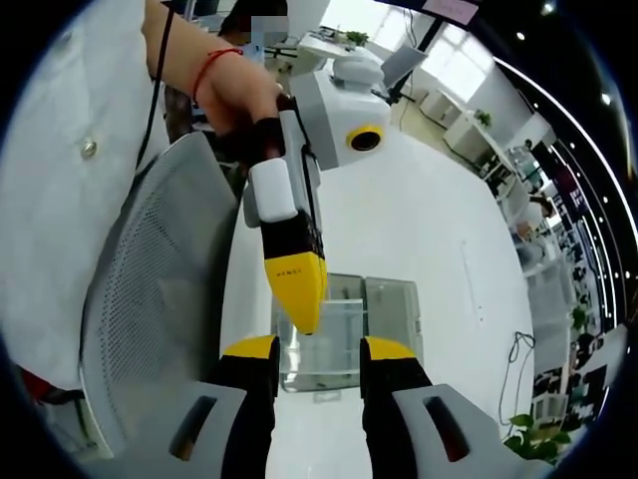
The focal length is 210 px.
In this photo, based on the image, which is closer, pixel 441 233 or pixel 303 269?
pixel 303 269

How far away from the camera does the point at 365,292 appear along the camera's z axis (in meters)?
0.295

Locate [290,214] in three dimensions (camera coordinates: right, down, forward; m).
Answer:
(-0.014, -0.014, 0.099)

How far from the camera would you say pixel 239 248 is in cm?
30.7

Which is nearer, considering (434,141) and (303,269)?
(303,269)

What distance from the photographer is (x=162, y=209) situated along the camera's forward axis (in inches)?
7.26

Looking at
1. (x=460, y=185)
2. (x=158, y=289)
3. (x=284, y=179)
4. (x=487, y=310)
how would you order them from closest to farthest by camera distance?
(x=284, y=179) → (x=158, y=289) → (x=487, y=310) → (x=460, y=185)

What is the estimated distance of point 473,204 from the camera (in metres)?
0.677

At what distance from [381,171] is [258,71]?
46.4 cm

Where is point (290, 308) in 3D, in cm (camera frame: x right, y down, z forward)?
(-1.5, 3.4, 10.7)

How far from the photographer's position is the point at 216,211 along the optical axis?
29.0 centimetres

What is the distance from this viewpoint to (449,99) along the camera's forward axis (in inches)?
113.14

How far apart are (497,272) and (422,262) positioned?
16.89 inches

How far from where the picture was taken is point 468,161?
3.121 m

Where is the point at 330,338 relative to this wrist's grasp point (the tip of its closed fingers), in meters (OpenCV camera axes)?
(0.012, 0.077, 0.163)

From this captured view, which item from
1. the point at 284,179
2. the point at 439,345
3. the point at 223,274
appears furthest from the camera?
the point at 439,345

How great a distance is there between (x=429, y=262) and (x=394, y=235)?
0.354ft

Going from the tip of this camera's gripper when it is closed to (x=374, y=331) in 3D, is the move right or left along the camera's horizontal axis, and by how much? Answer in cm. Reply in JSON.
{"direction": "right", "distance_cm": 7.7}

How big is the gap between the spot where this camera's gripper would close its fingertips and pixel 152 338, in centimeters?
18.8

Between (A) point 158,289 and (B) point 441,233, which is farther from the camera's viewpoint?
(B) point 441,233

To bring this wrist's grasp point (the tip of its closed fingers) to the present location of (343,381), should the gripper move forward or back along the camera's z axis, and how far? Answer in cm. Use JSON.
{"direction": "forward", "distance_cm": 11.6}

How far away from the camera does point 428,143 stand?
2663 mm

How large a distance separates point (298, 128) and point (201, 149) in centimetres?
18.2

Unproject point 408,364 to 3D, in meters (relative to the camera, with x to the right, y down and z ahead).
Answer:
(0.036, 0.049, 0.071)

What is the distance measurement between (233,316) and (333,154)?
237mm

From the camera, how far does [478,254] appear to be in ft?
1.740

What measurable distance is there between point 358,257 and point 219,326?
258 mm
